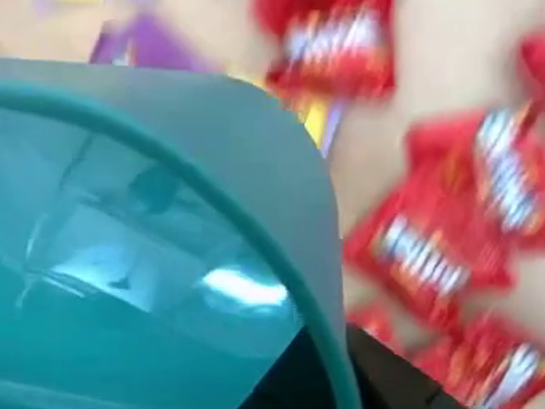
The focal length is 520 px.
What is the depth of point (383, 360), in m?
0.085
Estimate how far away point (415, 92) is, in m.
0.284
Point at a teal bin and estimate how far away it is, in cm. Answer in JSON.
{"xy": [52, 238], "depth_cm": 14.3}
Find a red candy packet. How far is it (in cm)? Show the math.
Position in the image: (331, 28)
Edge pixels: (273, 35), (391, 35)
Size in pixels = 391 - 273 = 118 px
True size: about 6.2 cm
Depth = focal length * true size / size in pixels = 520 * 6.2 / 118 = 27.3 cm
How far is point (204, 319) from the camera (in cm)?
14.7
